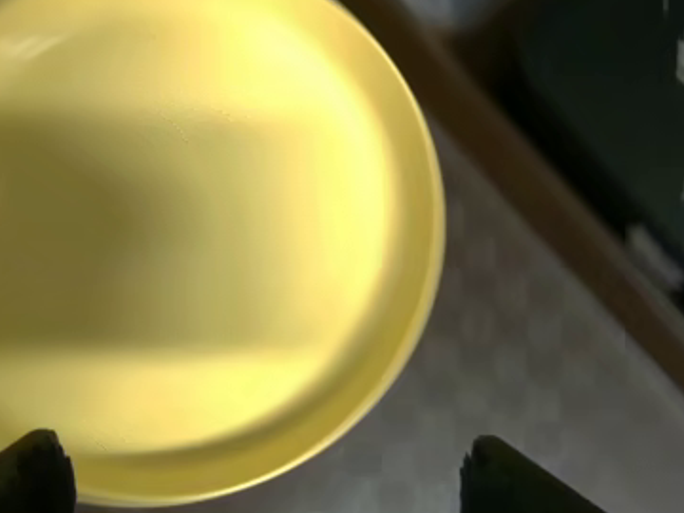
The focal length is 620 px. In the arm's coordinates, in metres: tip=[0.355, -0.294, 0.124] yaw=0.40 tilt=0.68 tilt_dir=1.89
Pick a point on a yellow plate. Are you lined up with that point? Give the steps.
Yellow plate: at (143, 225)
Spot straight below the gripper: (240, 421)
Offset right in the image ≈ -0.035 m
Offset up in the image ≈ 0.067 m
Image right, in the arm's axes = (cos(yaw), sin(yaw)) = (cos(0.40), sin(0.40)) = (0.921, 0.389)
Image up, in the arm's axes = (-sin(yaw), cos(yaw)) = (-0.389, 0.921)
Move = offset right × image right + offset up × image up = -0.035 × (0.921, 0.389) + 0.067 × (-0.389, 0.921) = (-0.058, 0.048) m
Goal = tip + move = (0.355, -0.294) + (-0.058, 0.048) = (0.297, -0.246) m
Distance to move = √((-0.058)² + 0.048²) = 0.075 m
Lined up (within 0.02 m)? 0.075 ≥ 0.02, so no
